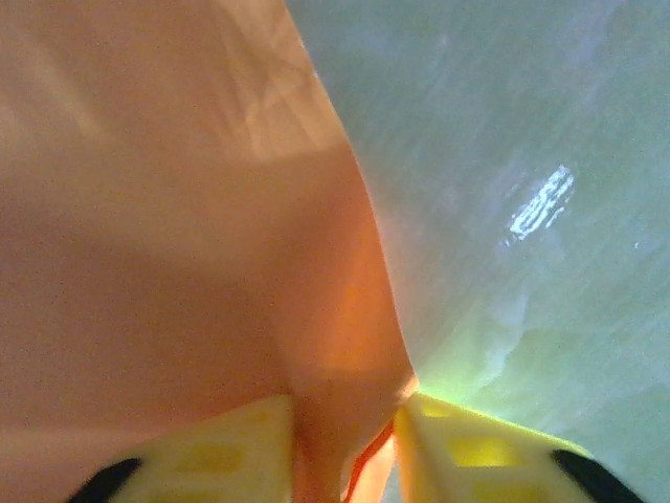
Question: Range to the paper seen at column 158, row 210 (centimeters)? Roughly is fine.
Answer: 7

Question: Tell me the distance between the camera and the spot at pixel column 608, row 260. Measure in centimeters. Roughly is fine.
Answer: 8

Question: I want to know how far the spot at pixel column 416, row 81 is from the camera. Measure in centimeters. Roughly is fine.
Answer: 7

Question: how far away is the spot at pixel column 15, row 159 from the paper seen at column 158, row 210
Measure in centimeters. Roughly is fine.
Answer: 3

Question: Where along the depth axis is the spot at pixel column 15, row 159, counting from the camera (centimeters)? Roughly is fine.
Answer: 7

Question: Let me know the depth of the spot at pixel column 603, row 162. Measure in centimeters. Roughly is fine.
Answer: 7

